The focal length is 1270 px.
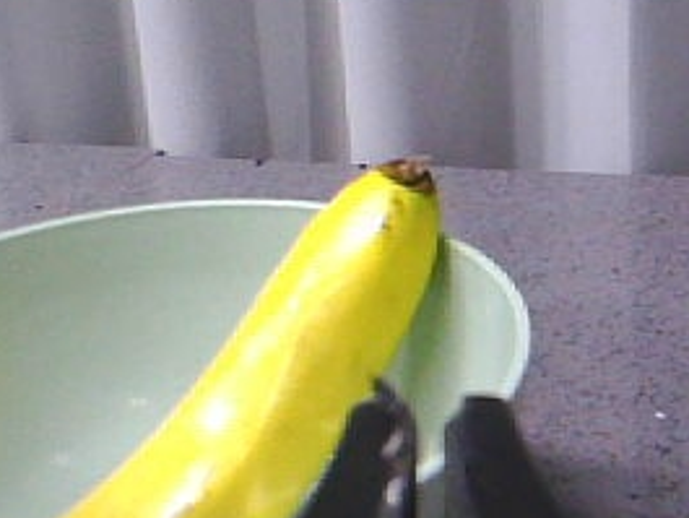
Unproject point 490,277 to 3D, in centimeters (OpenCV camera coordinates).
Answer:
(3.9, 0.5, 34.4)

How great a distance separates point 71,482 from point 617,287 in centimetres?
25.7

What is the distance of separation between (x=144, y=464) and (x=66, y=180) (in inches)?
16.76

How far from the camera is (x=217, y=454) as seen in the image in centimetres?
33.2

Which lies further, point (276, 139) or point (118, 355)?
point (276, 139)

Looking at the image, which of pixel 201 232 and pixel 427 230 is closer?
pixel 427 230

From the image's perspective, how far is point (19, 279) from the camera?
404 millimetres

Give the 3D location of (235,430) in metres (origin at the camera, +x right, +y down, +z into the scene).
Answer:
(-0.028, 0.044, 0.336)

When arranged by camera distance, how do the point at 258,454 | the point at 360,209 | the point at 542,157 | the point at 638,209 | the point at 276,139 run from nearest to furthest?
1. the point at 258,454
2. the point at 360,209
3. the point at 638,209
4. the point at 542,157
5. the point at 276,139

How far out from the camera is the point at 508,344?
0.317 meters

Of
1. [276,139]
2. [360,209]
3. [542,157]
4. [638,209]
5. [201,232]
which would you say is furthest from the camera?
[276,139]

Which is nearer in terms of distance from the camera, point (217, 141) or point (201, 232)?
point (201, 232)

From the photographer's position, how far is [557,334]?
515 millimetres

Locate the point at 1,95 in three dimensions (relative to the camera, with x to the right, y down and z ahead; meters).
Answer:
(-0.219, -0.105, 0.822)

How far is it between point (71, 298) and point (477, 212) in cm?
28.5

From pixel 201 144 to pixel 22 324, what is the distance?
39.2 cm

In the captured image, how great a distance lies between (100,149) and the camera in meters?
0.796

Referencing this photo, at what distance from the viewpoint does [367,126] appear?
736 mm

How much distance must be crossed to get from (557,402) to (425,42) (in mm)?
303

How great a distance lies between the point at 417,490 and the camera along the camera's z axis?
0.099 metres

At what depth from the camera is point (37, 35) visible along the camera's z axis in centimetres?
80.7

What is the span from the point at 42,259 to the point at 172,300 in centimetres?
4.3

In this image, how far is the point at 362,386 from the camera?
13.85 inches
